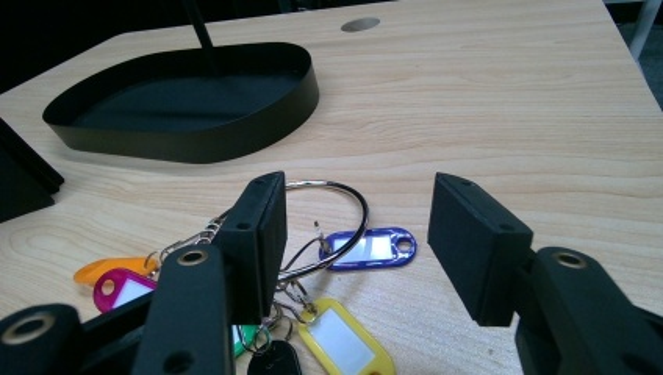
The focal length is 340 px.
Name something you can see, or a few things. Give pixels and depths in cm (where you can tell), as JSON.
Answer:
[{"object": "ring", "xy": [344, 205]}, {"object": "purple tag", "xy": [371, 249], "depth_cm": 16.4}]

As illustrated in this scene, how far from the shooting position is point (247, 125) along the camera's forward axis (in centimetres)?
24.0

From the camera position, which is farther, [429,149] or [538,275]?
[429,149]

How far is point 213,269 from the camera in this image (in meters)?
0.067

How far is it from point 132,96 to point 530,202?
0.421 m

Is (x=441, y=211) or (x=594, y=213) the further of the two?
(x=594, y=213)

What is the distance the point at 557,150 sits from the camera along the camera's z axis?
194mm

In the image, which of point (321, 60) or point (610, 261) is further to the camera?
point (321, 60)

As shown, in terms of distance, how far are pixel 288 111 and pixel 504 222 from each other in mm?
202

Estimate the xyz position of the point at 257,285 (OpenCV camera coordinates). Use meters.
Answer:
(-0.016, 0.022, 0.077)

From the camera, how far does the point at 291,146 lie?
0.252m

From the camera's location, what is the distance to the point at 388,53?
34.1 centimetres

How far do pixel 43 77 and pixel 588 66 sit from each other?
0.715 m

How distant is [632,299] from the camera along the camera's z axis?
128 mm

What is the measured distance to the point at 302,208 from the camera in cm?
20.1

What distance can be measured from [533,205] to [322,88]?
20.7 cm

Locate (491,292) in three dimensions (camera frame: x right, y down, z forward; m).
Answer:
(0.037, 0.024, 0.078)

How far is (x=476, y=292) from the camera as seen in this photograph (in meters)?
0.081
